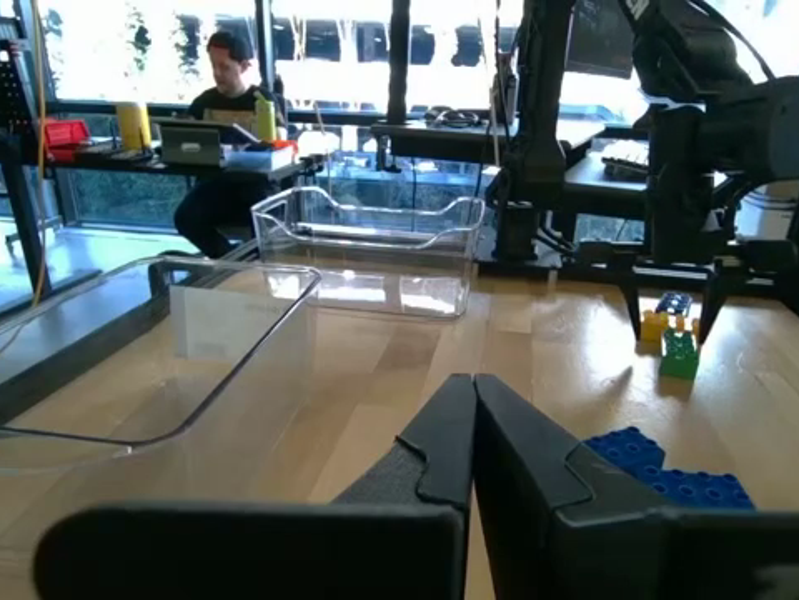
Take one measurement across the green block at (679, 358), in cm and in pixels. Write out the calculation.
Real span ≈ 4.9 cm
Edge pixels: (677, 378), (682, 331)
Apparent span = √((682 - 677)² + (378 - 331)²) = 47 px
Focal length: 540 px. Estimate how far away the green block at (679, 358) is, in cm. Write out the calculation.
Distance = focal length × real span / apparent span = 540 × 4.9 / 47 = 56.3 cm
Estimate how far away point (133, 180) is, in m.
3.63
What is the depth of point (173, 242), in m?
3.57
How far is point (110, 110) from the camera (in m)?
3.54
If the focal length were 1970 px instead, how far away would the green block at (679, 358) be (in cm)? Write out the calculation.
Distance = focal length × real span / apparent span = 1970 × 4.9 / 47 = 205.4 cm
